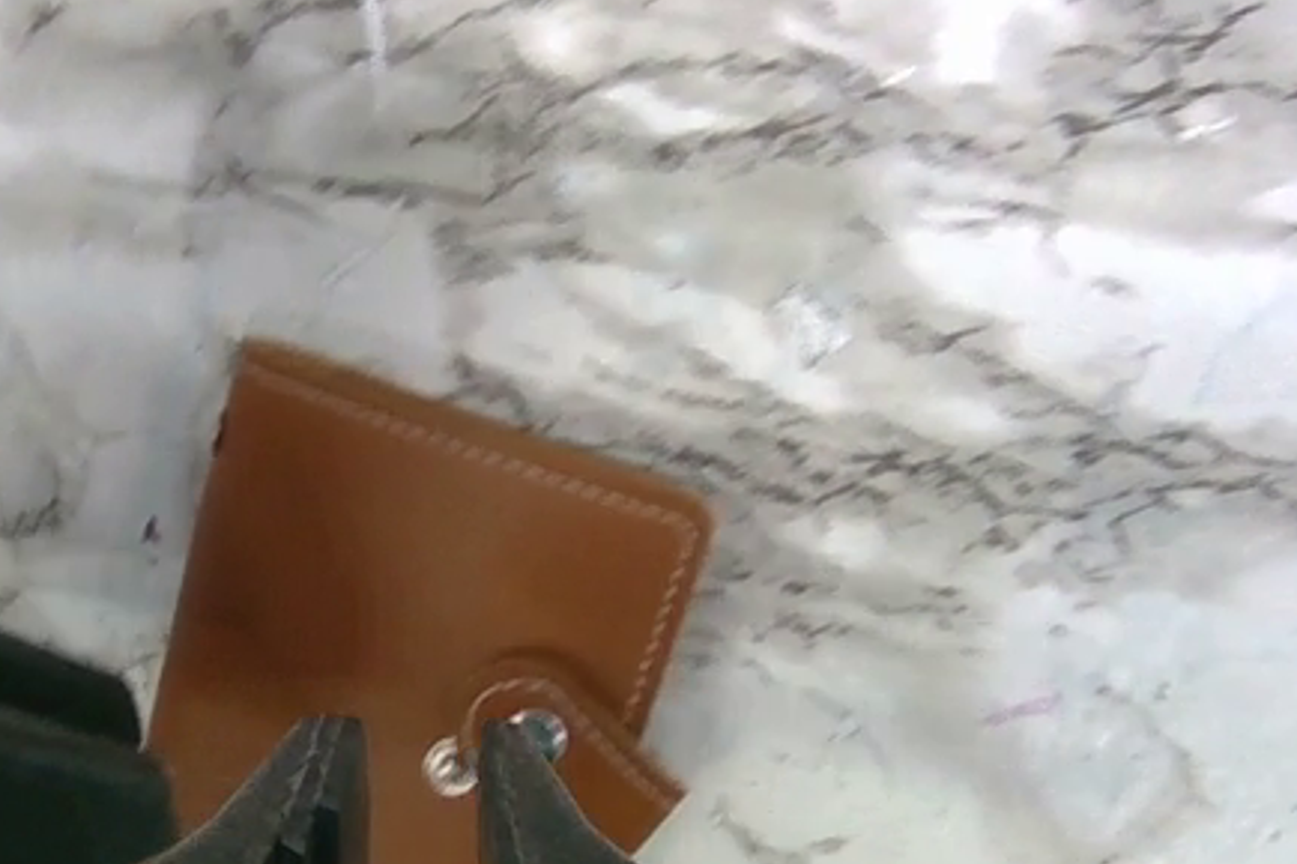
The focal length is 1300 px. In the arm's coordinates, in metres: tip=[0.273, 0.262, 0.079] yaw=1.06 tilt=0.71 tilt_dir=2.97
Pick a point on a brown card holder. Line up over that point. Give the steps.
Brown card holder: at (443, 566)
Where the gripper would land: (525, 635)
Error right in the image ≈ -0.013 m
Error up in the image ≈ 0.011 m
Image right, in the arm's axes = (cos(yaw), sin(yaw)) = (cos(1.06), sin(1.06)) = (0.489, 0.872)
Image up, in the arm's axes = (-sin(yaw), cos(yaw)) = (-0.872, 0.489)
Move = error right * image right + error up * image up = -0.013 * (0.489, 0.872) + 0.011 * (-0.872, 0.489) = (-0.016, -0.006) m
Target = tip + move = (0.273, 0.262) + (-0.016, -0.006) = (0.257, 0.256) m
Distance to move = sqrt((-0.016)^2 + (-0.006)^2) = 0.017 m
Lined up before moving (within 0.02 m)? 0.017 < 0.02, so yes
